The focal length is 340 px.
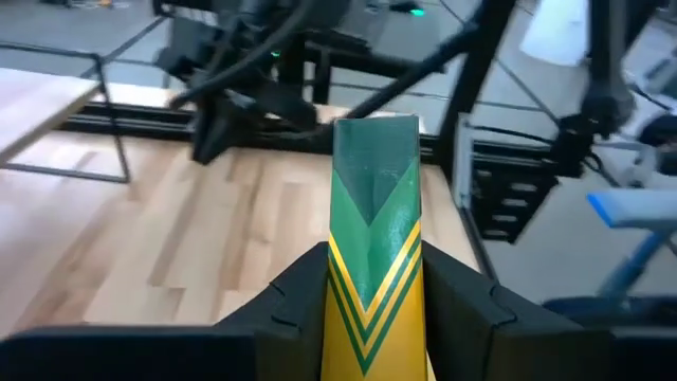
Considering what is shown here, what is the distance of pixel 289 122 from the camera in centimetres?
33.4

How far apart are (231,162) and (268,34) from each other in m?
0.268

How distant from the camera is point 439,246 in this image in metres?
0.478

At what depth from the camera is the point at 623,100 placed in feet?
1.857

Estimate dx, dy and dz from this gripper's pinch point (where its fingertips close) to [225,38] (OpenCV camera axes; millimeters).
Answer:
(-122, -169, 219)

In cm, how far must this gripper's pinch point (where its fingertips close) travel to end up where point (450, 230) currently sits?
42.4

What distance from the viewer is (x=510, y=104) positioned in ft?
9.585

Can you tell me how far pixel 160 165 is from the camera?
53.0 cm

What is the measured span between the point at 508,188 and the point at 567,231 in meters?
1.516

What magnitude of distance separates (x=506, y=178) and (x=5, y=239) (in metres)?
0.751

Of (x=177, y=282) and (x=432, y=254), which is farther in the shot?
(x=177, y=282)

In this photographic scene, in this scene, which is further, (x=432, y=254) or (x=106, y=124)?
(x=106, y=124)

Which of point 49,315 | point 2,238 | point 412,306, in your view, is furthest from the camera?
point 2,238

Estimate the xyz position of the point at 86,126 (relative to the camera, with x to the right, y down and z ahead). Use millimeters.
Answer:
(-423, -111, 562)

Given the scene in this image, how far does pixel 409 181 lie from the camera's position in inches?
3.72

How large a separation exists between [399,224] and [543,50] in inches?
181.90

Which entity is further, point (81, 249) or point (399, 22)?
point (399, 22)

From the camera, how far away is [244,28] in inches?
13.21

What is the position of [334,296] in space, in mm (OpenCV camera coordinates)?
(-2, 25, 85)

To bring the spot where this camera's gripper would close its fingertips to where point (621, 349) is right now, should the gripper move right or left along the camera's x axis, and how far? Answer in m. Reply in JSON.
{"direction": "right", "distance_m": 0.020}

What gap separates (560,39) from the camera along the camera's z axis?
3.692 meters

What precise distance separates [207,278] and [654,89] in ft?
9.789

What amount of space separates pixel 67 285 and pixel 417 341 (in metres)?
0.428

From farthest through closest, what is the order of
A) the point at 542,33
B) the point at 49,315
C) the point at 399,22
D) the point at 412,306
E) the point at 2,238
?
the point at 542,33, the point at 399,22, the point at 2,238, the point at 49,315, the point at 412,306

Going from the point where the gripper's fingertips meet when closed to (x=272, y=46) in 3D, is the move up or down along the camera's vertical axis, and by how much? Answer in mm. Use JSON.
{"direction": "up", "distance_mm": 163}

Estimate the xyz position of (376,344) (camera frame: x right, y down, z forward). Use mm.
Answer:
(8, 35, 79)

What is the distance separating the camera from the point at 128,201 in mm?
466
